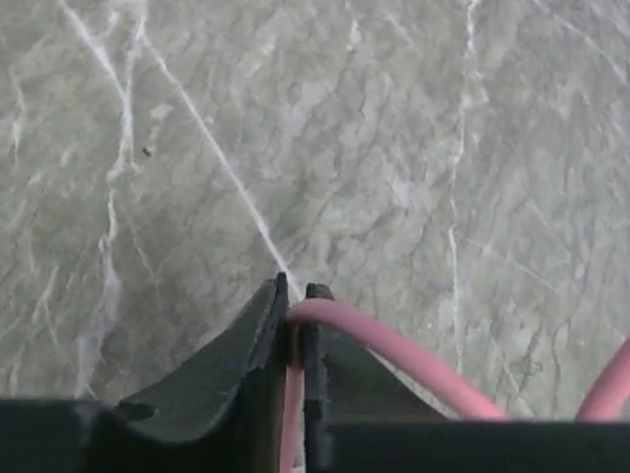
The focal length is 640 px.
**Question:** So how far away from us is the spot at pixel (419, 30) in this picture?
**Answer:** 315 millimeters

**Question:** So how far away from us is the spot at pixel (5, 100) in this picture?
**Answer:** 210 millimeters

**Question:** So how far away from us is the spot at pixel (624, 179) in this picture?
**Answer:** 360 millimeters

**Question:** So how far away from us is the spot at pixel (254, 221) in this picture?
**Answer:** 241 millimeters

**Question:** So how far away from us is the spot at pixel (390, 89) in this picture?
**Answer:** 294 millimeters

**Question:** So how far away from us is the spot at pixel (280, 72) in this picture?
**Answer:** 267 millimeters

